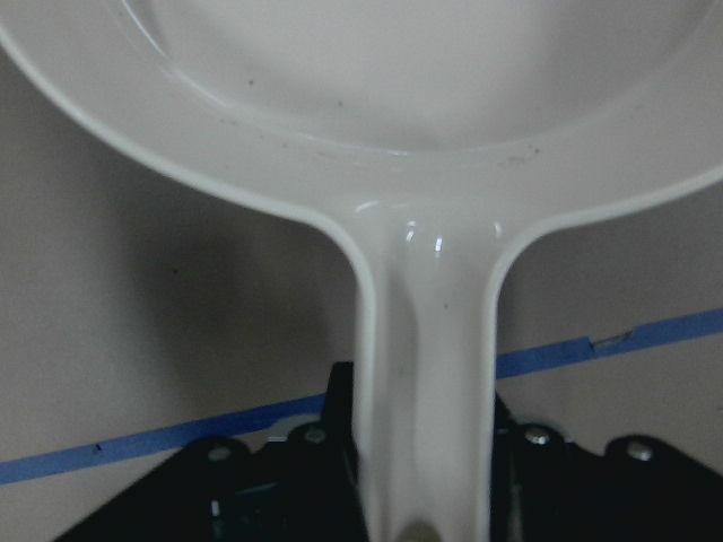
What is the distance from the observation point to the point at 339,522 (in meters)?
0.089

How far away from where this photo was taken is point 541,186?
0.492 ft

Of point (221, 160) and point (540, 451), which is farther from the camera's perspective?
point (221, 160)

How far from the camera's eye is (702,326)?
19.7 cm

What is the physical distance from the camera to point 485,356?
129 mm

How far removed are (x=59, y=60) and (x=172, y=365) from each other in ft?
0.367

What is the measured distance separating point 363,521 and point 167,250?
12.9 cm

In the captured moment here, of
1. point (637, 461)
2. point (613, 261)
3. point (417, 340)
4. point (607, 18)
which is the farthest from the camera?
point (613, 261)

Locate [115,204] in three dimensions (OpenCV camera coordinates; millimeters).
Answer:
(-87, -22, 181)

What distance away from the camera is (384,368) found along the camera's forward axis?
0.430 ft

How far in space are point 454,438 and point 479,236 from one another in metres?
0.051

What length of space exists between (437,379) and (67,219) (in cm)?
13.9

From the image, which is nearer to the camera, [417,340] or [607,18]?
[417,340]

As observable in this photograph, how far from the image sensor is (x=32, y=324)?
19.3 cm

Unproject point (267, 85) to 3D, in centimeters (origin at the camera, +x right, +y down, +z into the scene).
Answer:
(-3.3, -5.9, 17.0)

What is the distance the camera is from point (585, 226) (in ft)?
0.608

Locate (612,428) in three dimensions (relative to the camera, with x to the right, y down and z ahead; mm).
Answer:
(96, 63, 209)

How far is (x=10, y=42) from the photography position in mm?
119

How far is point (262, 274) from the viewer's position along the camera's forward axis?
189mm

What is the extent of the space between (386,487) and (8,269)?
0.155m

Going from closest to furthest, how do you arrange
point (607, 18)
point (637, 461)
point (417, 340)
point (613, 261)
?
point (637, 461) < point (417, 340) < point (607, 18) < point (613, 261)

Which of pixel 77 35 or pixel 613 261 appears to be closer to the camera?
pixel 77 35

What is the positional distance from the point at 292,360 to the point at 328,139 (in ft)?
0.270
